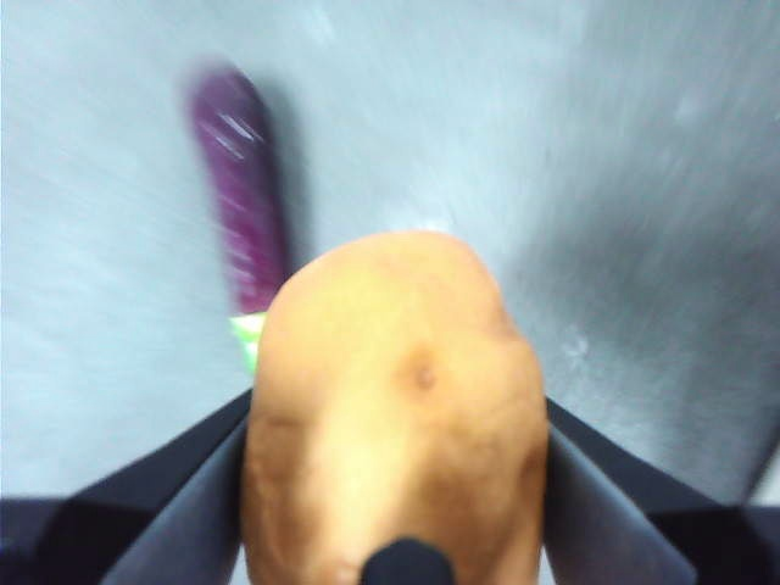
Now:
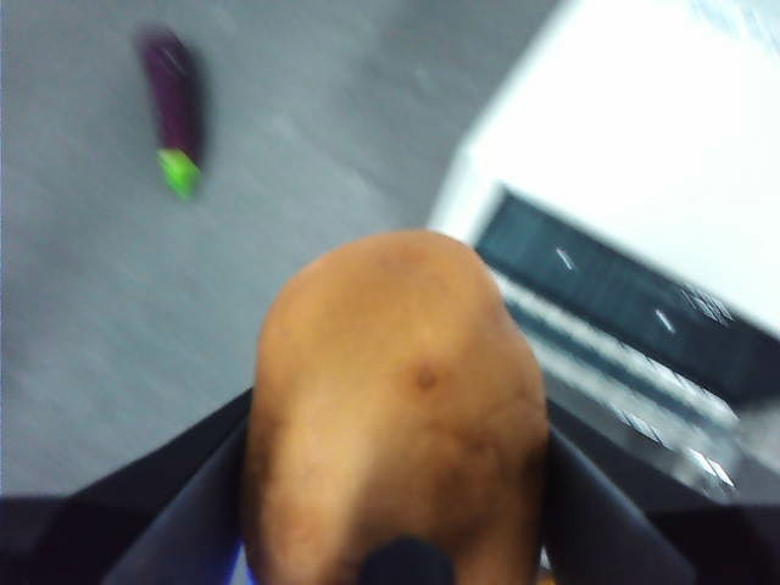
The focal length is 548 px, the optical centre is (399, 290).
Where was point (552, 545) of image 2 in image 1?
on the gripper
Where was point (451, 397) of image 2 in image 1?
moved
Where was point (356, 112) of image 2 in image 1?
[568, 199]
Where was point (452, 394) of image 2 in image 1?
moved
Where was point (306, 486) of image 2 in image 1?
moved
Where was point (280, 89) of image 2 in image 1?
[432, 166]
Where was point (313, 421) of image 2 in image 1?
moved
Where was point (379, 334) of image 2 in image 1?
moved
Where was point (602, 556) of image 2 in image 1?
on the gripper
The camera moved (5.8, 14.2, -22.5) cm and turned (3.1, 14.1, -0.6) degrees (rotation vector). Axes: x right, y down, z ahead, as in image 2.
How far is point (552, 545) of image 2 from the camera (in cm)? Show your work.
Same point in image 1: it moves with the camera, so can't triangulate
Depth ≈ 11.0 cm
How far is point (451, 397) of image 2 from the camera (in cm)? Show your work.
Same point in image 1: it moved, so can't triangulate
Depth ≈ 8.5 cm
